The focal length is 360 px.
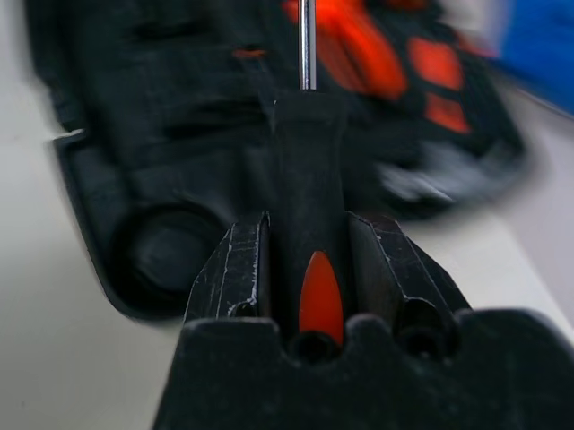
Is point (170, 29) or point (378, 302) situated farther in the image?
point (170, 29)

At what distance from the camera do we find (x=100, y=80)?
0.186m

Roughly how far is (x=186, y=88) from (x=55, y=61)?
0.067 meters

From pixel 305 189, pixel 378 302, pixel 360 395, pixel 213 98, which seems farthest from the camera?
pixel 213 98

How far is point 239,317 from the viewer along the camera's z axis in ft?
0.198

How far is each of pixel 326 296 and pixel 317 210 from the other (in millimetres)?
25

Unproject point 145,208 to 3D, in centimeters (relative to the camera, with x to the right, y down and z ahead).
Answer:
(-6.3, -0.3, 16.3)

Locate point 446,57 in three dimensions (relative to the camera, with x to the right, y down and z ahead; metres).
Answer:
(0.115, -0.110, 0.248)

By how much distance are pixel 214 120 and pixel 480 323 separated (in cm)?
16.3

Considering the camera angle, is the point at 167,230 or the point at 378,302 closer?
the point at 378,302

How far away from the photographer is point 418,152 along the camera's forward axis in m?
0.217

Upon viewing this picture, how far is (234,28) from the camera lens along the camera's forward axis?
0.705 feet

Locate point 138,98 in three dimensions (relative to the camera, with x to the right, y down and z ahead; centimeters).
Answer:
(-7.5, -6.0, 18.3)

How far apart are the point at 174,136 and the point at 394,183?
0.124 meters

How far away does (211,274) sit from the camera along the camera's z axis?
68mm

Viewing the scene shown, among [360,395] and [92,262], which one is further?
[92,262]

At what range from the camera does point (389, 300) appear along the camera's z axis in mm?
66

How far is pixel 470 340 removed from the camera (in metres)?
0.057

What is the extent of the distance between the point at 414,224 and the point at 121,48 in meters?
0.189

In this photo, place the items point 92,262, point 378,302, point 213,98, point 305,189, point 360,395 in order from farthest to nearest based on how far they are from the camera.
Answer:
point 213,98 > point 92,262 > point 305,189 > point 378,302 > point 360,395

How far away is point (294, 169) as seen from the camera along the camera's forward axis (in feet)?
0.332

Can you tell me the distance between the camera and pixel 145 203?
6.43 inches
